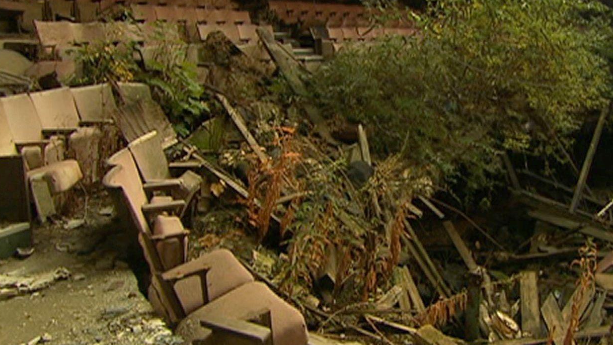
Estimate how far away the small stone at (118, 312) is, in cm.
228.9
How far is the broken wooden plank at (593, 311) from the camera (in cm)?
455.9
